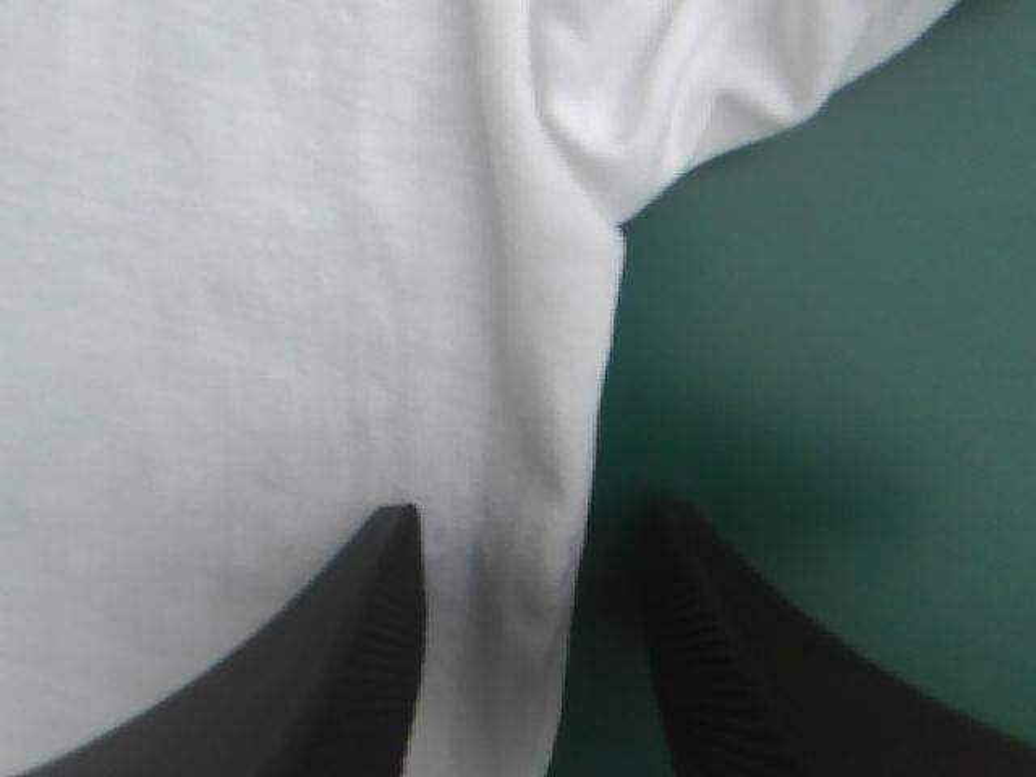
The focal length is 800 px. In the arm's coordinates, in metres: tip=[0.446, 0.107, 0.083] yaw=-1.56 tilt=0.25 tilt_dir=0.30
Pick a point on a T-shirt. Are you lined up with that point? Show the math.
T-shirt: at (243, 290)
Where the gripper would land: (525, 560)
Gap right in the picture ≈ -0.042 m
Gap up in the picture ≈ 0.040 m
Picture right, in the arm's axes = (cos(yaw), sin(yaw)) = (cos(-1.56), sin(-1.56)) = (0.011, -1.000)
Picture up, in the arm's axes = (-sin(yaw), cos(yaw)) = (1.000, 0.011)
Move = gap right × picture right + gap up × picture up = -0.042 × (0.011, -1.000) + 0.040 × (1.000, 0.011) = (0.040, 0.042) m
Goal = tip + move = (0.446, 0.107) + (0.040, 0.042) = (0.486, 0.149) m
Distance to move = √(0.040² + 0.042²) = 0.058 m
Lined up (within 0.02 m)? 0.058 ≥ 0.02, so no
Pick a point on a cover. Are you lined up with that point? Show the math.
Cover: at (543, 348)
Where the gripper would land: (525, 560)
Gap right in the picture ≈ 0.002 m
Gap up in the picture ≈ 0.033 m
Picture right, in the arm's axes = (cos(yaw), sin(yaw)) = (cos(-1.56), sin(-1.56)) = (0.011, -1.000)
Picture up, in the arm's axes = (-sin(yaw), cos(yaw)) = (1.000, 0.011)
Move = gap right × picture right + gap up × picture up = 0.002 × (0.011, -1.000) + 0.033 × (1.000, 0.011) = (0.033, -0.002) m
Goal = tip + move = (0.446, 0.107) + (0.033, -0.002) = (0.479, 0.105) m
Distance to move = √(0.033² + (-0.002)²) = 0.033 m
Lined up (within 0.02 m)? 0.033 ≥ 0.02, so no
